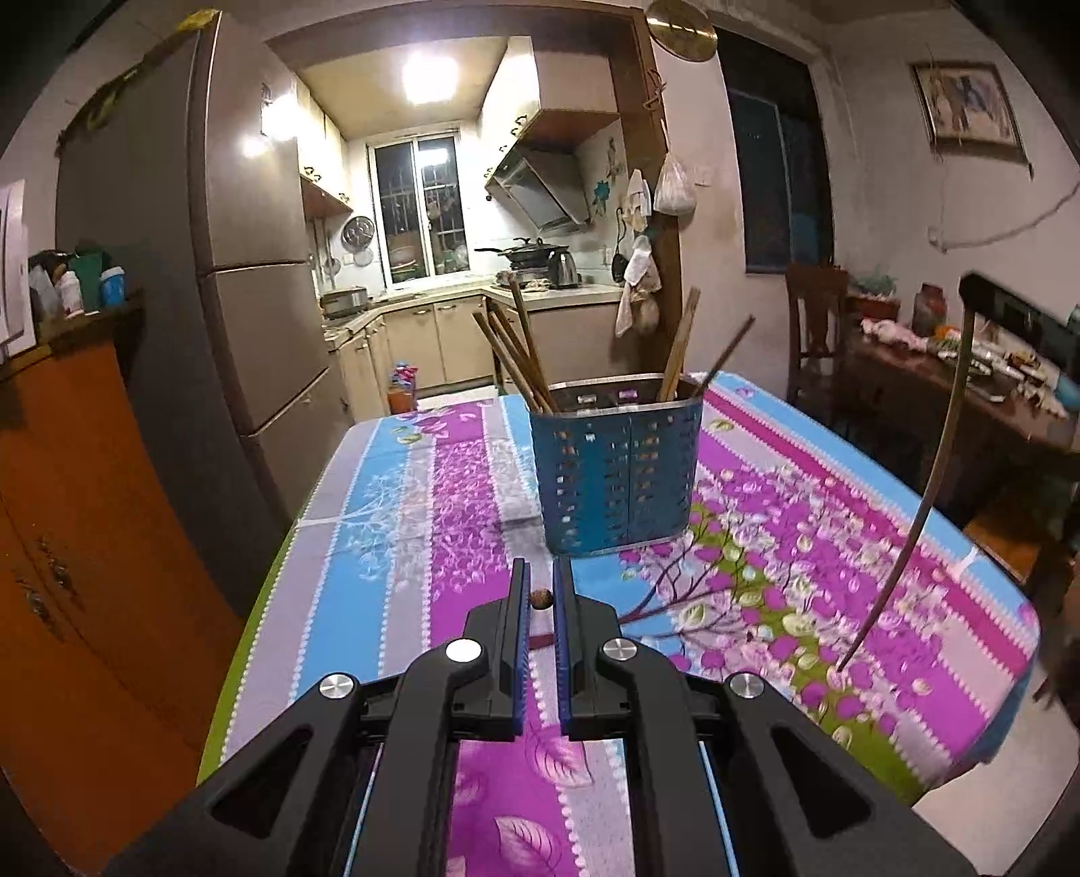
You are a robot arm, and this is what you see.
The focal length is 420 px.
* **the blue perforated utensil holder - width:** 0.138 m
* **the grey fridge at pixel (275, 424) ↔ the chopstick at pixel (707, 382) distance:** 0.868 m
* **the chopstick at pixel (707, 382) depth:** 0.324 m
